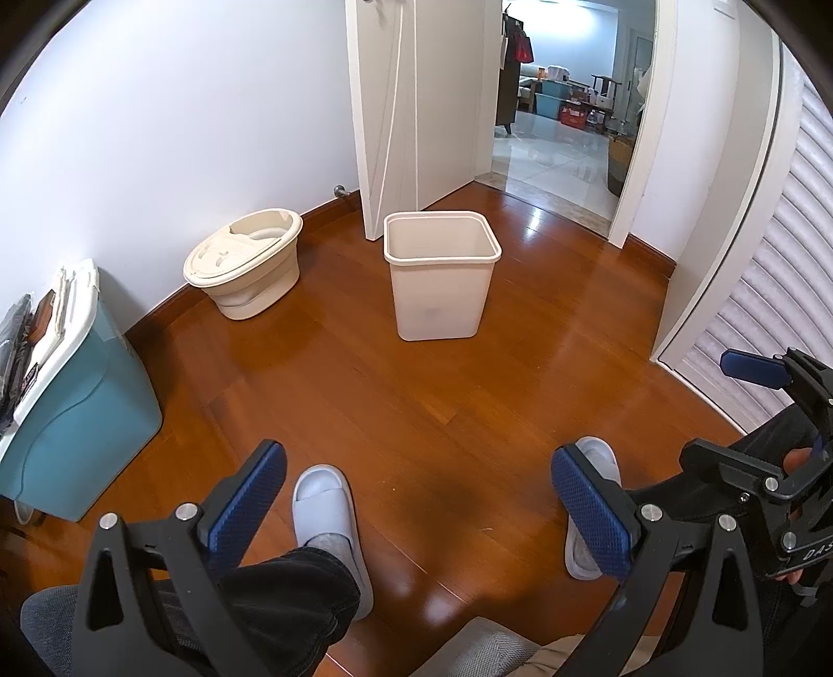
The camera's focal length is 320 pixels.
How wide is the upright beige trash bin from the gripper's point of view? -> Around 21.1 cm.
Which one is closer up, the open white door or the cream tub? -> The cream tub.
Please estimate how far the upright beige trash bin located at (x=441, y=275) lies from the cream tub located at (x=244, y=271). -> Around 49.4 cm.
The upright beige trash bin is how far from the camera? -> Around 64.2 cm.
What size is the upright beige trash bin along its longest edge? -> Around 31.9 cm.
